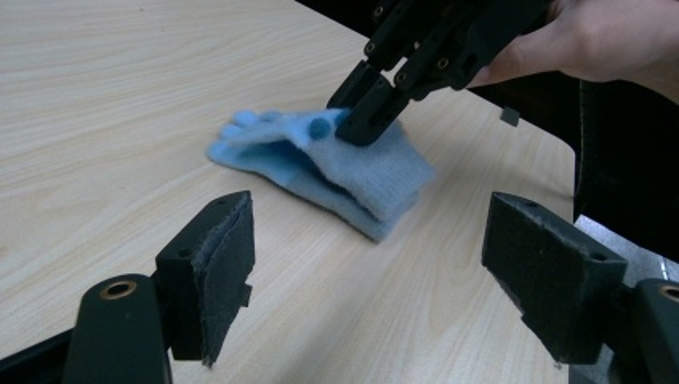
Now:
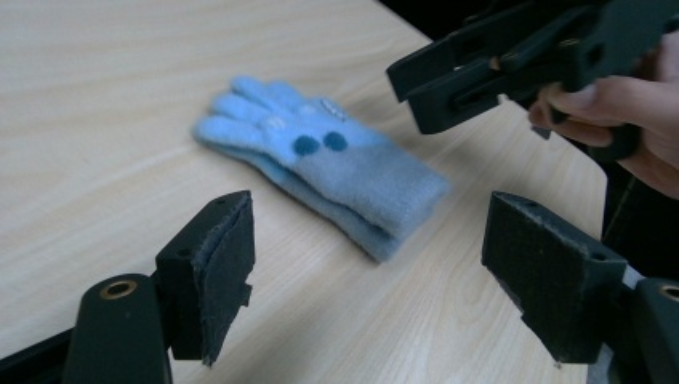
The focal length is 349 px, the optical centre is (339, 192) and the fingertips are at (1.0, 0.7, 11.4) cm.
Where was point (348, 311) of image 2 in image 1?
[356, 283]
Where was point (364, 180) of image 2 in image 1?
[359, 168]
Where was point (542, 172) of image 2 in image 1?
[513, 154]
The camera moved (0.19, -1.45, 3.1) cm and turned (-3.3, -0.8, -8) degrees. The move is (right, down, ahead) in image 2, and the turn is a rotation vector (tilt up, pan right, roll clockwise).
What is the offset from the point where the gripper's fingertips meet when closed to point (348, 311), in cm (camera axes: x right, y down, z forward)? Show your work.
Match in image 1: (356, 283)
Lens distortion: small
With the camera's turn undone = (356, 283) rotated by (3.3, 0.8, 8) degrees = (349, 264)
Shift in y = 264 - 311 = -47 px
Pixels from centre = 264 - 192 = 72 px
Depth = (focal length * move down - pixels from centre * move ahead) / shift = (349 * (-1.45) - 72 * 3.1) / (-47) = (-506.05 - 223.2) / (-47) = -729.25 / (-47) = 15.5 cm
Right of the camera = (x - centre x) * depth / focal length = (348 - 339) * 15.5 / 349 = 0.4 cm
Down from the camera = (y - centre y) * depth / focal length = (311 - 192) * 15.5 / 349 = 5.3 cm
From the fingertips = (right, down, depth) - fingertips = (0.4, 5.3, 15.5) - (1.0, 0.7, 11.4) = (-0.6, 4.6, 4.1) cm
Between the fingers? no
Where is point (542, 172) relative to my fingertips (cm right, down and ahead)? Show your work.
Match in image 1: (513, 154)
Lens distortion: small
With the camera's turn undone = (513, 154) rotated by (3.3, 0.8, 8) degrees = (525, 159)
Shift in x = 525 - 542 = -17 px
Pixels from centre = 525 - 339 = 186 px
Depth = (focal length * move right - pixels from centre * move ahead) / shift = (349 * 0.19 - 186 * 3.1) / (-17) = (66.31 - 576.6) / (-17) = -510.29 / (-17) = 30.0 cm
Right of the camera = (x - centre x) * depth / focal length = (542 - 339) * 30.0 / 349 = 17.4 cm
Down from the camera = (y - centre y) * depth / focal length = (172 - 192) * 30.0 / 349 = -1.7 cm
From the fingertips = (right, down, depth) - fingertips = (17.4, -1.7, 30.0) - (1.0, 0.7, 11.4) = (16.4, -2.4, 18.6) cm
Between the fingers? no
